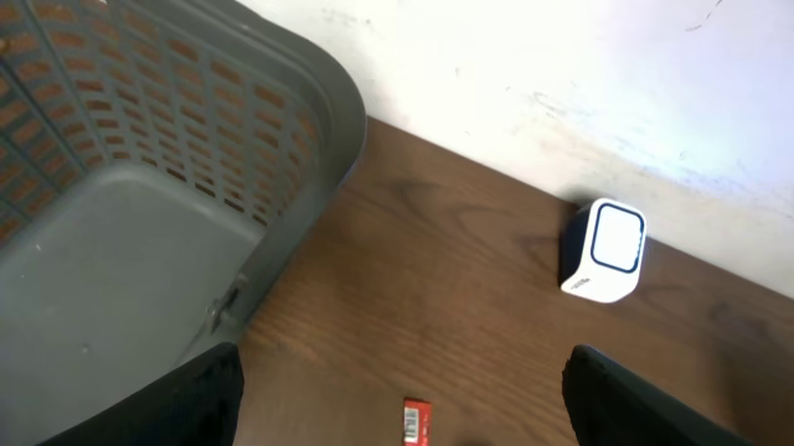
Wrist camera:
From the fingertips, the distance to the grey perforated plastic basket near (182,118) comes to 37.2 centimetres.
